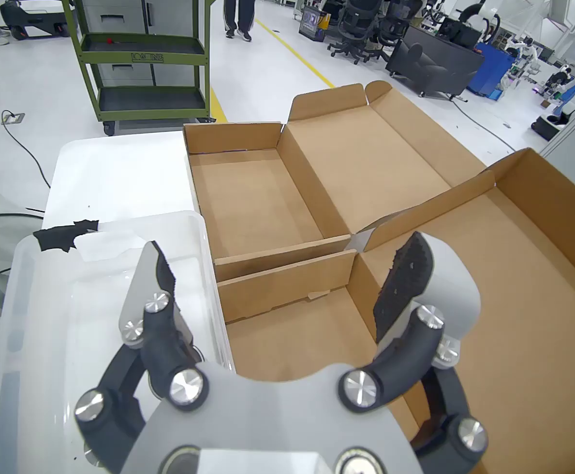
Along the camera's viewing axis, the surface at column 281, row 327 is 32.2cm out.
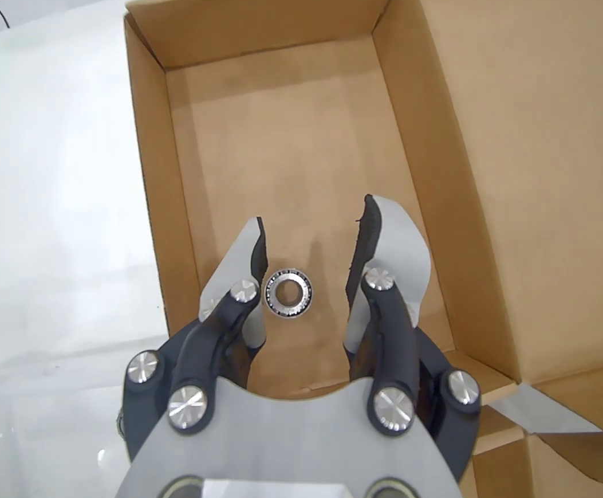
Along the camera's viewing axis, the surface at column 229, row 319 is 8.3cm out.
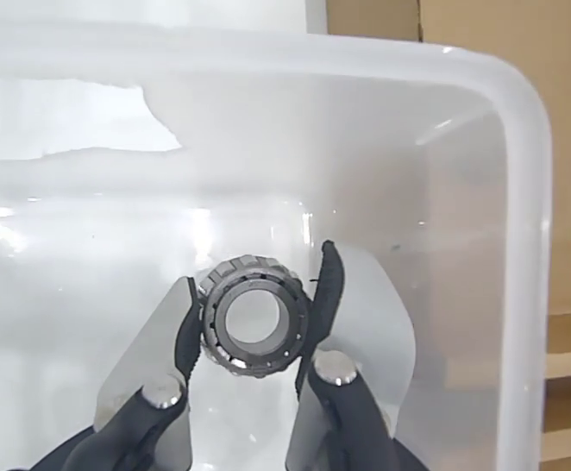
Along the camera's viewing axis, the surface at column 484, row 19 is 20.8cm out.
